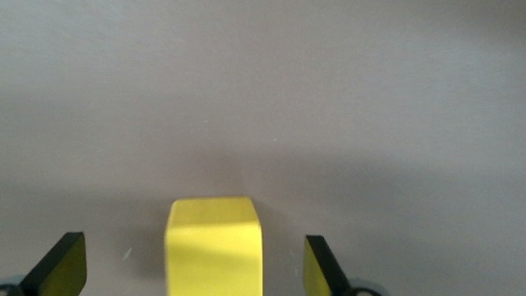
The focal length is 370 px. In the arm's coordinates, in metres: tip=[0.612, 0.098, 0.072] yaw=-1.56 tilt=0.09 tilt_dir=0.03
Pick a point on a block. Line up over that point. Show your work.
Block: pixel (212, 257)
Going straight down, the gripper lands at: (201, 219)
Gap right in the image ≈ 0.006 m
Gap up in the image ≈ -0.017 m
Image right, in the arm's axes = (cos(yaw), sin(yaw)) = (cos(-1.56), sin(-1.56)) = (0.011, -1.000)
Image up, in the arm's axes = (-sin(yaw), cos(yaw)) = (1.000, 0.011)
Move = gap right × image right + gap up × image up = 0.006 × (0.011, -1.000) + (-0.017) × (1.000, 0.011) = (-0.017, -0.006) m
Goal = tip + move = (0.612, 0.098) + (-0.017, -0.006) = (0.595, 0.092) m
Distance to move = √((-0.017)² + (-0.006)²) = 0.018 m
Lined up before moving (within 0.02 m)? 0.018 < 0.02, so yes
